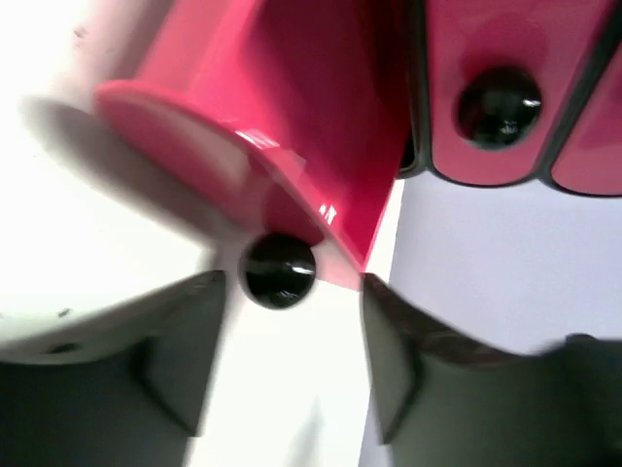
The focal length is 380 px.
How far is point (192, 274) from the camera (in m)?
0.141
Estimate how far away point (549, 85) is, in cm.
14.1
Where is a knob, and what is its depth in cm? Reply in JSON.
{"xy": [500, 106], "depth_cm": 13.4}
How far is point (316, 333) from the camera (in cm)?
28.5
